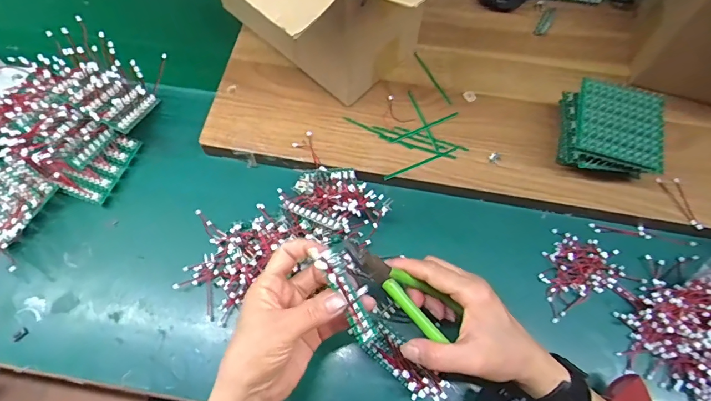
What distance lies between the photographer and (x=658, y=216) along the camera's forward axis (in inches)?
17.75

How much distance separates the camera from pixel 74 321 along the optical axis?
1.480ft

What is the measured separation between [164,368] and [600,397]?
1.305 feet

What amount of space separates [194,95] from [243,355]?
36.9 cm

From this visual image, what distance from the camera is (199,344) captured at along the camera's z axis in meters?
0.437

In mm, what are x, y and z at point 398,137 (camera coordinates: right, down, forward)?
(49, -71, 491)

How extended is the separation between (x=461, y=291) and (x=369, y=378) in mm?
145

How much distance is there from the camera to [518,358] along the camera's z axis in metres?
0.336

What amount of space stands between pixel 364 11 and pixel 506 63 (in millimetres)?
214

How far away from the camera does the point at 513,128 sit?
490 mm

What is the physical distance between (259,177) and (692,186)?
1.531ft

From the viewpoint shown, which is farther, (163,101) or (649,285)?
(163,101)

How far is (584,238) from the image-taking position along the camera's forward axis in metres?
0.464

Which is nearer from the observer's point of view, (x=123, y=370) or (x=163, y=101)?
(x=123, y=370)

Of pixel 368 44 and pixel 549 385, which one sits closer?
pixel 549 385

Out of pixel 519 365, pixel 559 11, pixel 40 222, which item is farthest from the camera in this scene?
pixel 559 11

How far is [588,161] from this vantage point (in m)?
0.429

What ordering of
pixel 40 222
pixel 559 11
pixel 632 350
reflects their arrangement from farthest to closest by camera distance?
pixel 559 11 → pixel 40 222 → pixel 632 350

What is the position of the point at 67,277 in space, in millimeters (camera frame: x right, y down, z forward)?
(-309, 83, 467)

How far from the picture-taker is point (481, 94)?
515 millimetres

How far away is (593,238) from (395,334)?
234mm

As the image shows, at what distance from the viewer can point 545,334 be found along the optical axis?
1.459 feet

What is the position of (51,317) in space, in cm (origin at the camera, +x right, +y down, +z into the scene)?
(-31.5, 12.1, 45.1)
